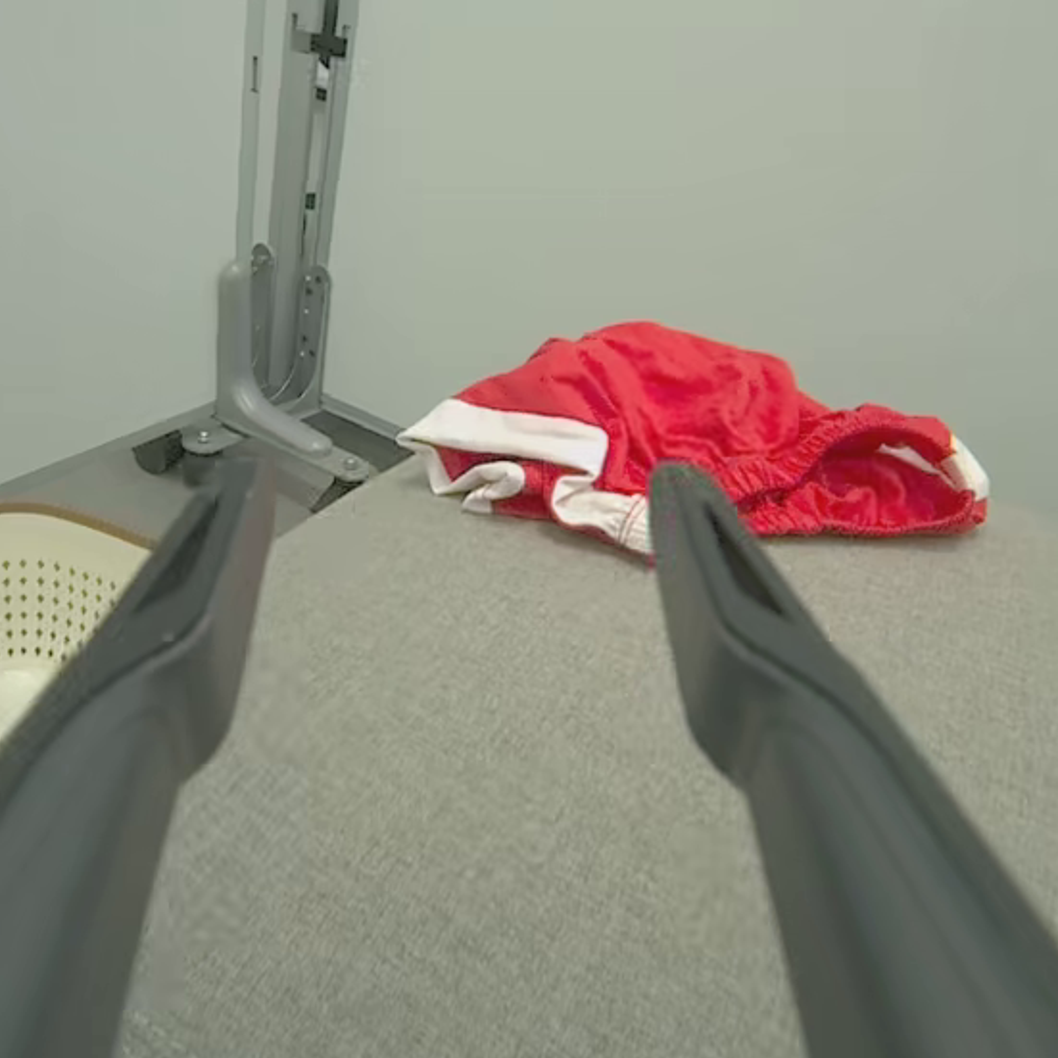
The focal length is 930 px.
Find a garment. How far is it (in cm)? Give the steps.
Location: (630, 398)
Endpoints: (462, 392), (979, 522)
Span in the image = √((979 - 462)² + (522 - 392)²) = 533 px
True span ≈ 25.8 cm
Distance = focal length × true span / span in the image = 930 × 25.8 / 533 = 45.0 cm
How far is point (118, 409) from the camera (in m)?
0.960
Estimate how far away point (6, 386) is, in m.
0.842
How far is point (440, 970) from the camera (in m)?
0.245
